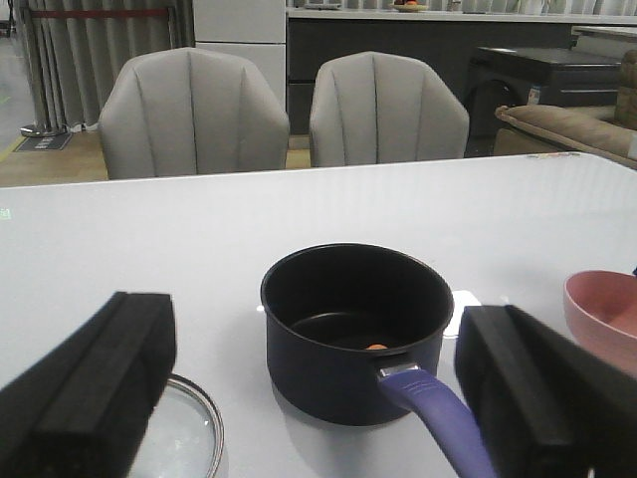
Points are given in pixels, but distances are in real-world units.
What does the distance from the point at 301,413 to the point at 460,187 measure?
60.9 cm

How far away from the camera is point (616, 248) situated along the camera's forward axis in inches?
28.06

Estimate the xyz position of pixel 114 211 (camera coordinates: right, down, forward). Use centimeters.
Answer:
(-31.8, -0.8, 76.3)

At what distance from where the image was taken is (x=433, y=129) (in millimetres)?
1427

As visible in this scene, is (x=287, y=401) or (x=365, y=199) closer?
(x=287, y=401)

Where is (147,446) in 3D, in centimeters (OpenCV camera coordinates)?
(-13.3, 17.7, 38.0)

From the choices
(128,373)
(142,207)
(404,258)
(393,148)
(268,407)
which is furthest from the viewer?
(393,148)

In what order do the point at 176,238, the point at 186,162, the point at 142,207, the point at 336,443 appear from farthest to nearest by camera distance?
the point at 186,162
the point at 142,207
the point at 176,238
the point at 336,443

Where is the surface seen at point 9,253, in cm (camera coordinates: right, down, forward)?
(-40.2, 4.7, 63.8)

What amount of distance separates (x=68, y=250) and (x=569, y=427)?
0.686 m

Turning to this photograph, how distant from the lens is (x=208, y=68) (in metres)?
1.331

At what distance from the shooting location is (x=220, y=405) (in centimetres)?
42.2

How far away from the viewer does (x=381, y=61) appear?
56.81 inches

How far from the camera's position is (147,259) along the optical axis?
0.637m

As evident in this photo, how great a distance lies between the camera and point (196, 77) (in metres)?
1.334

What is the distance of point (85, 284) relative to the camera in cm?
58.1

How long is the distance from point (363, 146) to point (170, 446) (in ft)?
3.809

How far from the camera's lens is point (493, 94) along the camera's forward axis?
2.217 metres

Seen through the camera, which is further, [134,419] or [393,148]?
[393,148]

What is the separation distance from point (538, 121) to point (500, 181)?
0.961 m

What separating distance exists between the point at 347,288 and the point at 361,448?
0.169 m

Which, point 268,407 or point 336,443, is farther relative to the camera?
point 268,407

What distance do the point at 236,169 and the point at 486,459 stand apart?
1.184 meters
